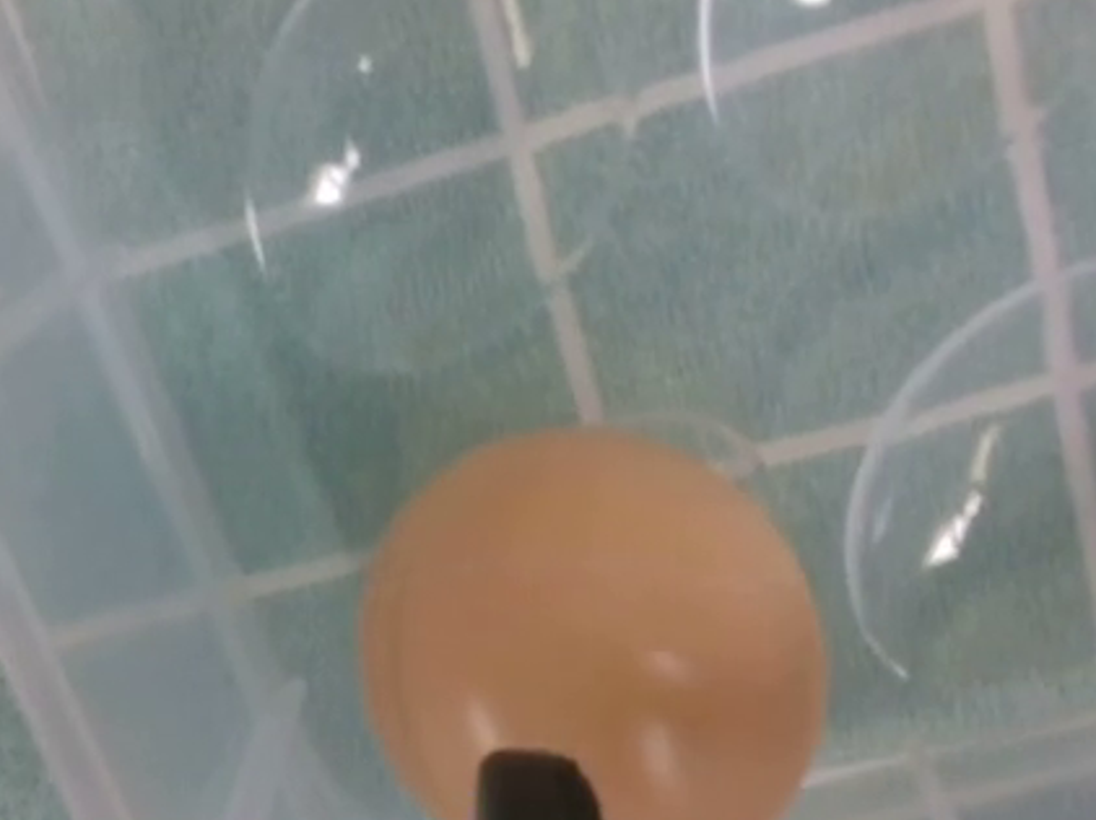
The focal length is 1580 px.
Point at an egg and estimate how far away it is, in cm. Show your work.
Position in the image: (583, 598)
Endpoints: (367, 583), (824, 716)
Apparent size = √((824 - 367)² + (716 - 583)²) = 476 px
Real size ≈ 4.4 cm
Distance from the camera = focal length × real size / apparent size = 1580 × 4.4 / 476 = 14.6 cm
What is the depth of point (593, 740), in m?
0.141
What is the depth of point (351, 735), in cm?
19.4
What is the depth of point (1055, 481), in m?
0.170
